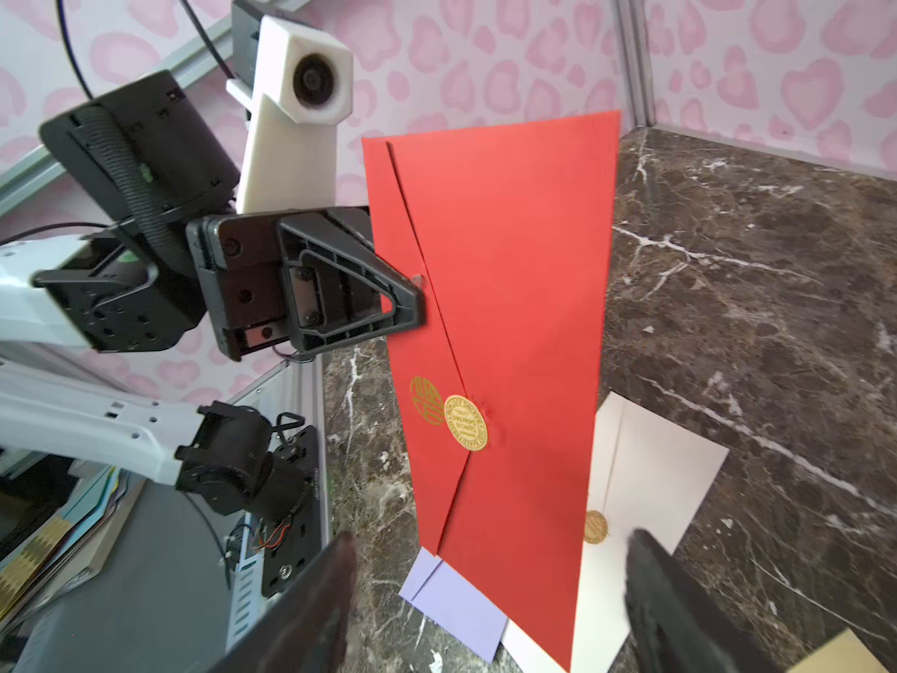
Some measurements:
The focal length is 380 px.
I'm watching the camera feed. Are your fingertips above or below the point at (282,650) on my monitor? Above.
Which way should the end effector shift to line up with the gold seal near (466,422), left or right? Left.
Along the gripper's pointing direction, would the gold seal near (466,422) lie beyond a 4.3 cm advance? Yes.
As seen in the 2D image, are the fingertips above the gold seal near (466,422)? No.
